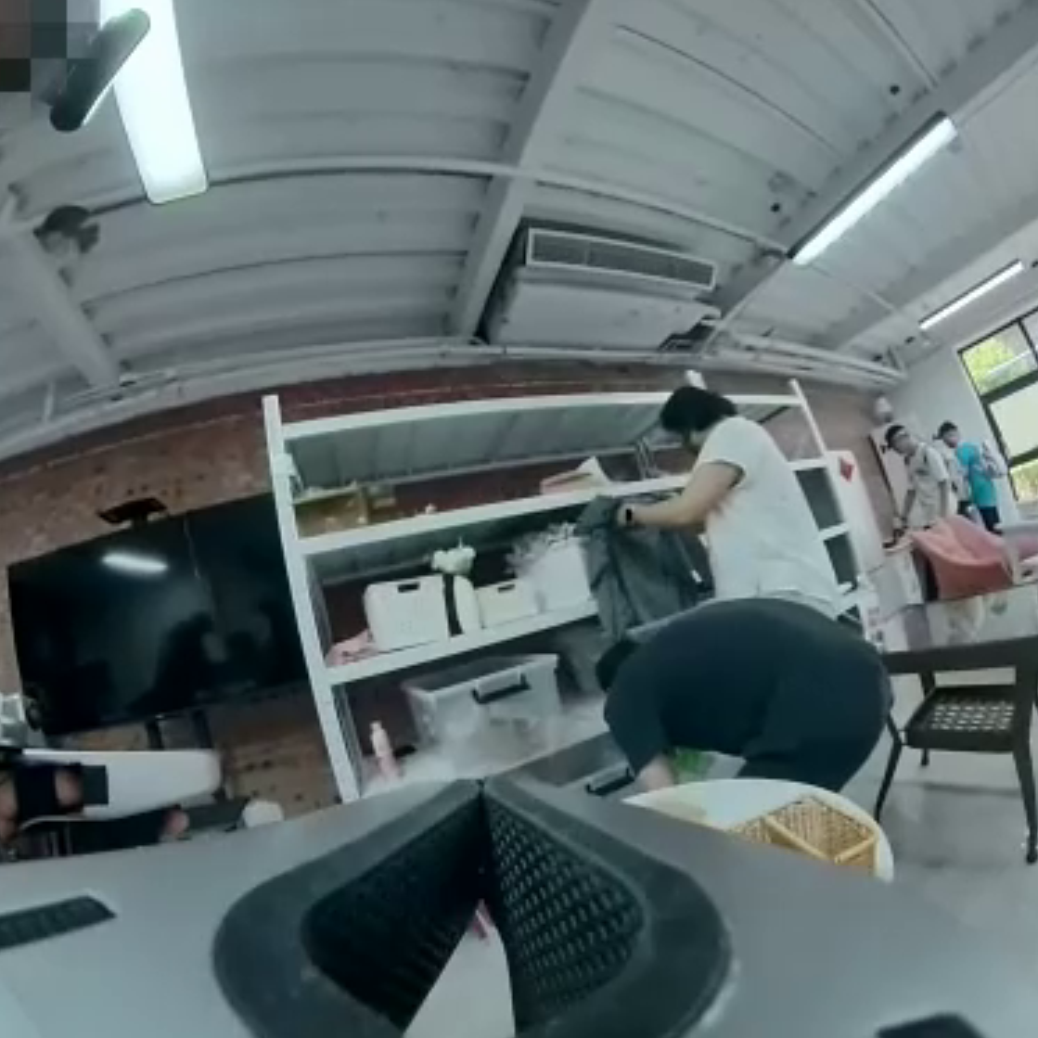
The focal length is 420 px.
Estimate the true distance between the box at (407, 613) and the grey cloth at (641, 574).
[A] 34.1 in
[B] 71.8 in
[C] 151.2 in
[A] 34.1 in
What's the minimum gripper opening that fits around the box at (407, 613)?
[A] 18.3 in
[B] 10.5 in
[B] 10.5 in
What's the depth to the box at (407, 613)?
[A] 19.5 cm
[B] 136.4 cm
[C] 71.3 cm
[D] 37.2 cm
[B] 136.4 cm
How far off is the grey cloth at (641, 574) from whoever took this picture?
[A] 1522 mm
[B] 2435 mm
[A] 1522 mm
